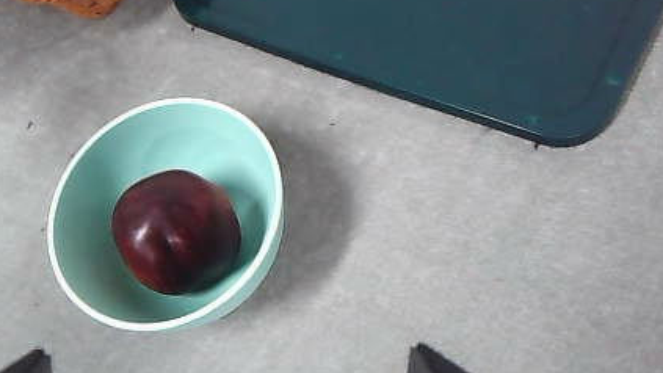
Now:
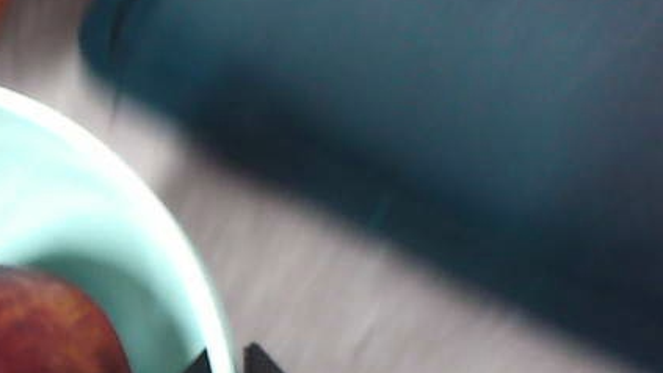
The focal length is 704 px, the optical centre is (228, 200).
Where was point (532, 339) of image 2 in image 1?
[428, 113]
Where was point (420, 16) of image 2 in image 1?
out of view
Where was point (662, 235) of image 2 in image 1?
[497, 54]
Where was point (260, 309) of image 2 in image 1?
[280, 115]
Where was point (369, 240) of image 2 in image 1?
[341, 73]
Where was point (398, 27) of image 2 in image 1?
out of view
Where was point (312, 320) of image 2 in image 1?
[308, 117]
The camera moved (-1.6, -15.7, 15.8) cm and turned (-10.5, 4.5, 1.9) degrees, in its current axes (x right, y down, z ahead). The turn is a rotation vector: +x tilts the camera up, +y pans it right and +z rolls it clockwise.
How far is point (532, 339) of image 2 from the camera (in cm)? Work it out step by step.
In image 1: (428, 113)
Lens distortion: small
Corrected for the turn = (428, 113) rotated by (10.5, -4.5, -1.9) degrees = (371, -26)
Shift in y = -26 - 339 = -365 px
Pixels from centre = -26 - 200 = -226 px
Depth = (focal length * move down - pixels from centre * move ahead) / shift = (704 * (-15.7) - (-226) * 15.8) / (-365) = (-11052.8 - (-3570.8)) / (-365) = -7482 / (-365) = 20.5 cm
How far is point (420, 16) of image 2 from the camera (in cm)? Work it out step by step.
In image 1: out of view, so can't triangulate
Depth ~ 23.3 cm
